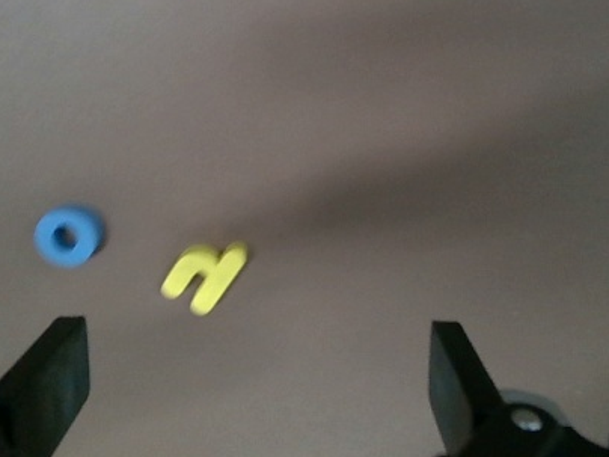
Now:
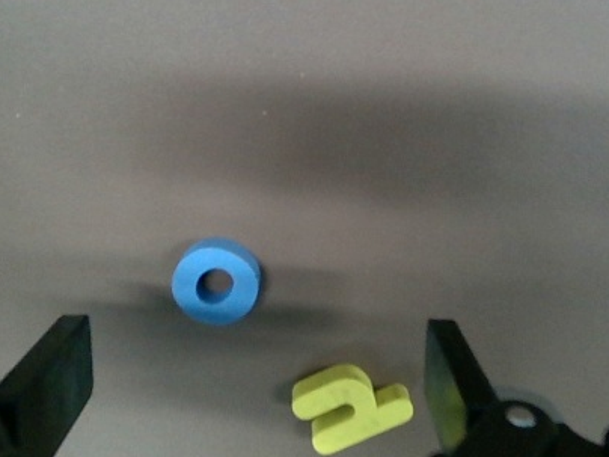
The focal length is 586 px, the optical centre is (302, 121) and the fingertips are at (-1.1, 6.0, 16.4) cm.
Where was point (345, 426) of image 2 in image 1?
[205, 288]
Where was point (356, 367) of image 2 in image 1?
[197, 245]
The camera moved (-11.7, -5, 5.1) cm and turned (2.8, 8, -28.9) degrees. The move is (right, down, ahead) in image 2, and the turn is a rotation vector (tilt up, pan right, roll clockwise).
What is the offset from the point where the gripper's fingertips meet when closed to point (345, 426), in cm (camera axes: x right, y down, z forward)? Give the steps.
Match in image 1: (205, 288)
Lens distortion: small
Without the rotation = (205, 288) rotated by (-2.8, -8, 28.9) degrees = (39, 233)
Disparity in x = 39 - 345 = -306 px
Pixels from centre = 39 - 302 = -263 px
Depth = (focal length * move right - pixels from centre * move ahead) / disparity = (586 * (-11.7) - (-263) * 5.1) / (-306) = (-6856.2 - (-1341.3)) / (-306) = -5514.9 / (-306) = 18.0 cm
Right of the camera: about 1.4 cm
Down from the camera: about 9.5 cm
From the fingertips = (right, down, depth) - fingertips = (1.4, 9.5, 18.0) - (-1.1, 6.0, 16.4) = (2.5, 3.5, 1.6) cm
Between the fingers? no
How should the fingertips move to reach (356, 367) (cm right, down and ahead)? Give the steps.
Match in image 1: (197, 245)
Lens distortion: small
Without the rotation = (197, 245) rotated by (-2.8, -8, 28.9) degrees = (54, 189)
Disparity in x = 54 - 356 = -302 px
Pixels from centre = 54 - 302 = -248 px
Depth = (focal length * move right - pixels from centre * move ahead) / disparity = (586 * (-11.7) - (-248) * 5.1) / (-302) = (-6856.2 - (-1264.8)) / (-302) = -5591.4 / (-302) = 18.5 cm
Right of the camera = (x - centre x) * depth / focal length = (356 - 302) * 18.5 / 586 = 1.7 cm
Down from the camera = (y - centre y) * depth / focal length = (367 - 121) * 18.5 / 586 = 7.8 cm
From the fingertips = (right, down, depth) - fingertips = (1.7, 7.8, 18.5) - (-1.1, 6.0, 16.4) = (2.8, 1.8, 2.1) cm
Between the fingers? no
